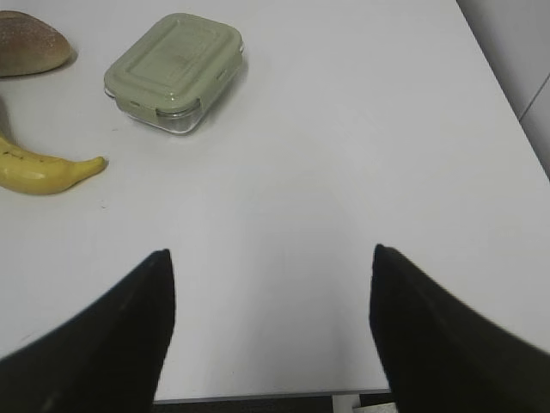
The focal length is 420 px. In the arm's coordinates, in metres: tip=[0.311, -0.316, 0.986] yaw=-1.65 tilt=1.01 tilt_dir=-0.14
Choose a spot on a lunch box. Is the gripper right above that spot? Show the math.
Lunch box: pixel (174, 70)
Going straight down, the gripper lands at: (240, 394)
Gap right in the picture ≈ -0.075 m
Gap up in the picture ≈ 0.286 m
Picture right, in the arm's axes = (cos(yaw), sin(yaw)) = (cos(-1.65), sin(-1.65)) = (-0.079, -0.997)
Picture up, in the arm's axes = (-sin(yaw), cos(yaw)) = (0.997, -0.079)
Move = gap right × picture right + gap up × picture up = -0.075 × (-0.079, -0.997) + 0.286 × (0.997, -0.079) = (0.291, 0.052) m
Target = tip + move = (0.311, -0.316) + (0.291, 0.052) = (0.602, -0.264) m
Length of the move = √(0.291² + 0.052²) = 0.296 m
Lined up (within 0.02 m)? 0.296 ≥ 0.02, so no
